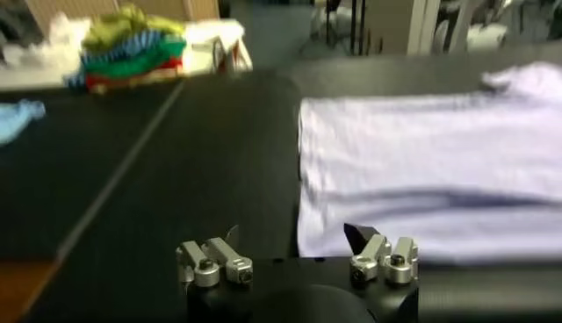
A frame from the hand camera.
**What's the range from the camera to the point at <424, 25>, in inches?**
Roughly 49.1in

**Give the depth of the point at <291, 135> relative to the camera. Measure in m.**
Roughly 0.437m

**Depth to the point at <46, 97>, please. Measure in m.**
Roughly 0.662m

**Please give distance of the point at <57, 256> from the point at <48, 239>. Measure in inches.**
Roughly 1.4in

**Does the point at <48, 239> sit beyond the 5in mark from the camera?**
Yep

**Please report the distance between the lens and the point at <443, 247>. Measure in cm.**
Roughly 25.9cm

